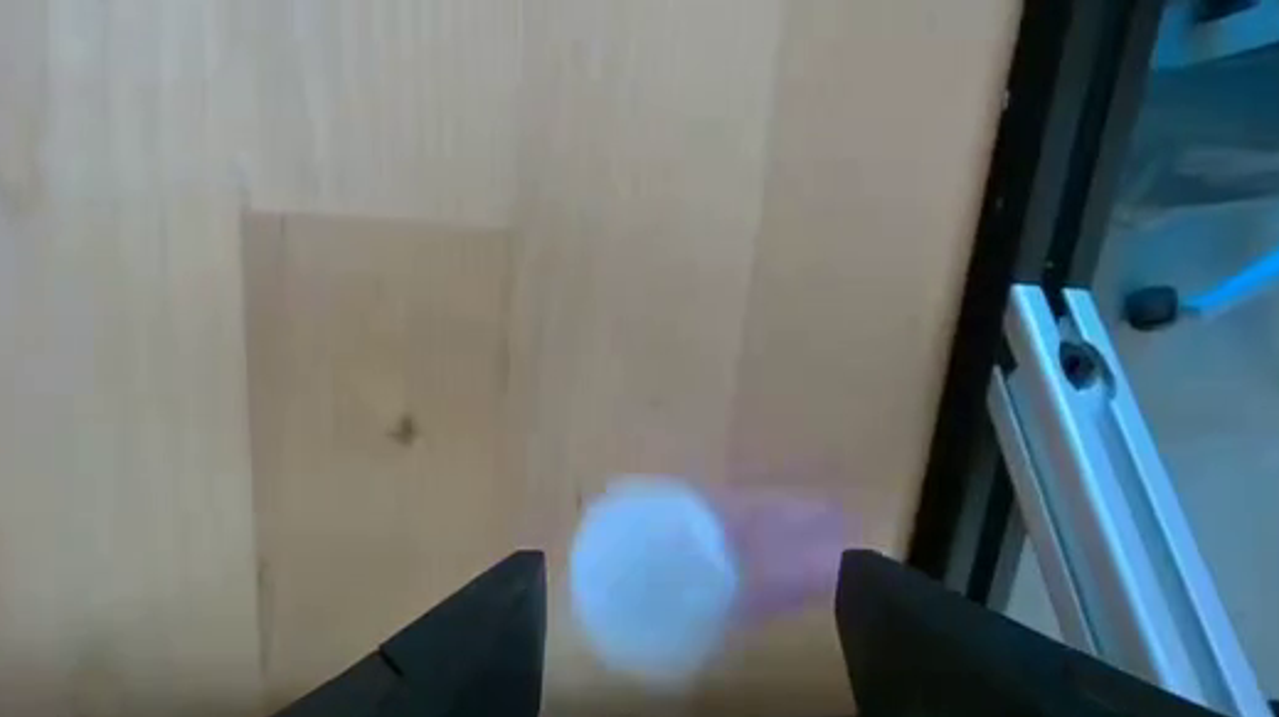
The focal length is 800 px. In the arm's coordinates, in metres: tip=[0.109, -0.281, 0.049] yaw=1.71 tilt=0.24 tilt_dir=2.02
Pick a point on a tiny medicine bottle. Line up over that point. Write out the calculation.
Tiny medicine bottle: at (656, 572)
Where the gripper would land: (598, 466)
Error right in the image ≈ 0.013 m
Error up in the image ≈ -0.026 m
Image right, in the arm's axes = (cos(yaw), sin(yaw)) = (cos(1.71), sin(1.71)) = (-0.139, 0.990)
Image up, in the arm's axes = (-sin(yaw), cos(yaw)) = (-0.990, -0.139)
Move = error right × image right + error up × image up = 0.013 × (-0.139, 0.990) + (-0.026) × (-0.990, -0.139) = (0.024, 0.016) m
Target = tip + move = (0.109, -0.281) + (0.024, 0.016) = (0.133, -0.265) m
Distance to move = √(0.024² + 0.016²) = 0.029 m
Lined up to begin with (within 0.02 m)? 0.029 ≥ 0.02, so no
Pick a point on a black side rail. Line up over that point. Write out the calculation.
Black side rail: at (977, 444)
Where the gripper would land: (598, 466)
Error right in the image ≈ 0.085 m
Error up in the image ≈ 0.000 m
Image right, in the arm's axes = (cos(yaw), sin(yaw)) = (cos(1.71), sin(1.71)) = (-0.139, 0.990)
Image up, in the arm's axes = (-sin(yaw), cos(yaw)) = (-0.990, -0.139)
Move = error right × image right + error up × image up = 0.085 × (-0.139, 0.990) + 0.000 × (-0.990, -0.139) = (-0.012, 0.084) m
Target = tip + move = (0.109, -0.281) + (-0.012, 0.084) = (0.097, -0.197) m
Distance to move = √((-0.012)² + 0.084²) = 0.085 m
Lined up to begin with (within 0.02 m)? 0.085 ≥ 0.02, so no
